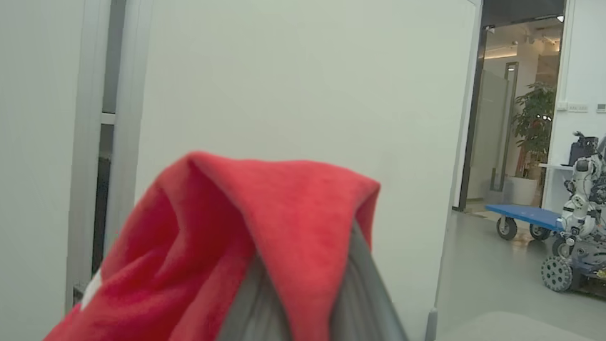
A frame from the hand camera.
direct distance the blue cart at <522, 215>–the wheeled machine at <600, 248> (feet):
2.3
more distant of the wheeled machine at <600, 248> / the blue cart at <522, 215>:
blue cart
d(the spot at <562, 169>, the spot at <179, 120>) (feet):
9.9
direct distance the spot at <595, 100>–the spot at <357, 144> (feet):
8.9
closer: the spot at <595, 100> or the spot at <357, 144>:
spot at <357, 144>
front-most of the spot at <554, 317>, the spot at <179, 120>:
spot at <179, 120>
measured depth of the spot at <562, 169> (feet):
8.7
